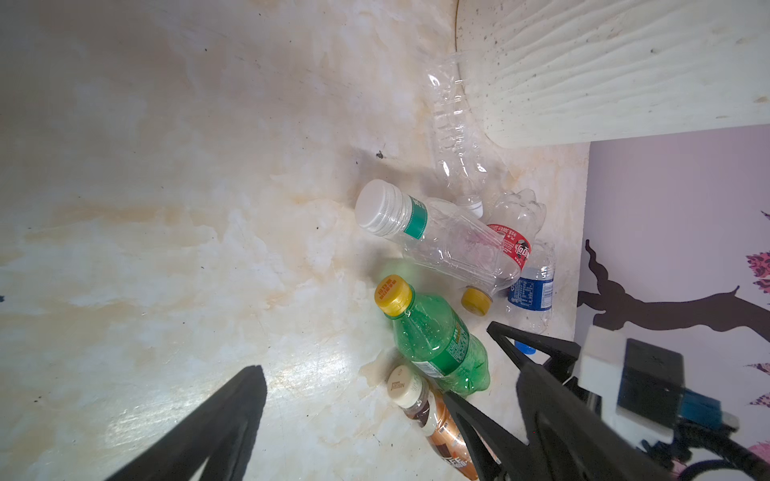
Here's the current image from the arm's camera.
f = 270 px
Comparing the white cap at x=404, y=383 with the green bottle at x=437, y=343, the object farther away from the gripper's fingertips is the white cap.
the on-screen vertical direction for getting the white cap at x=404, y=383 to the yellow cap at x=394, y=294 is up
